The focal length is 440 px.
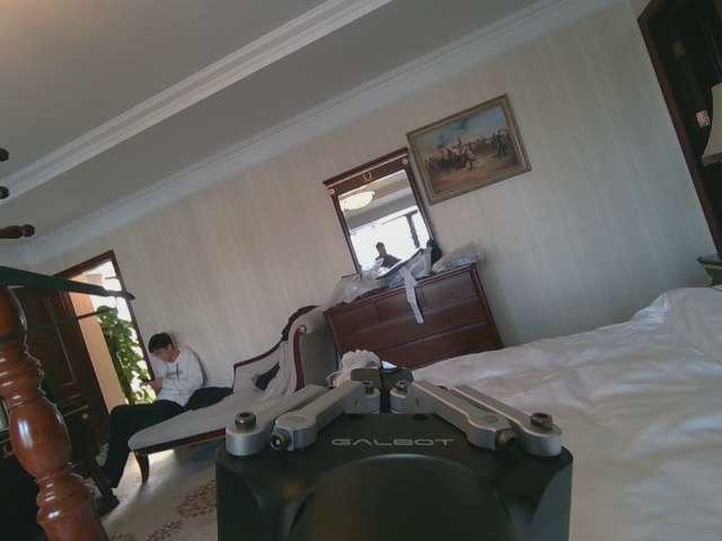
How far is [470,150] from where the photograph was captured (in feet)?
11.33

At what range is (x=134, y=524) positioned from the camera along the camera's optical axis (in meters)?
2.81

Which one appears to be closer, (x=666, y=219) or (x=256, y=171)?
(x=666, y=219)

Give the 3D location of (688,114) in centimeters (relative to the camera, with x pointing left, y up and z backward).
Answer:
(-223.7, 107.9, -294.6)

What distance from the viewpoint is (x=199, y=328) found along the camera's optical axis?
14.020 ft

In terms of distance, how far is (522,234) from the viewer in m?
3.40

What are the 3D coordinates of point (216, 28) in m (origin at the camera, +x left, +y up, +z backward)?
(0.799, 1.402, -2.495)

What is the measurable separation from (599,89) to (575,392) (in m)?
2.95

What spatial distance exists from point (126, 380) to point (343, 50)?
4.36 meters

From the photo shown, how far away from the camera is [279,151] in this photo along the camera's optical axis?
388.9cm

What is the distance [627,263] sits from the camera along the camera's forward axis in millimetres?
3219

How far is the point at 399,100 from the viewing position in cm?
357.2

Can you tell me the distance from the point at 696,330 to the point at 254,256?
11.314 feet

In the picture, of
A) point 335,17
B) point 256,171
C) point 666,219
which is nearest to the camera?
point 335,17

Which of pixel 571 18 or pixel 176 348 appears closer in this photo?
pixel 571 18

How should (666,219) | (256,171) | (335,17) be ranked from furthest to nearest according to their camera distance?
1. (256,171)
2. (666,219)
3. (335,17)

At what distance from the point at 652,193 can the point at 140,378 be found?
526.0 centimetres

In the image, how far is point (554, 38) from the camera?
10.594ft

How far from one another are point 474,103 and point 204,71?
1986mm

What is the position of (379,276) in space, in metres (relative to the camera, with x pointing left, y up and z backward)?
(-0.175, -0.019, -3.335)

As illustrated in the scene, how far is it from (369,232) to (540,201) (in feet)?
4.44

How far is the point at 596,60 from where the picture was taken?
3167 mm

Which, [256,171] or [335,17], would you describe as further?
[256,171]
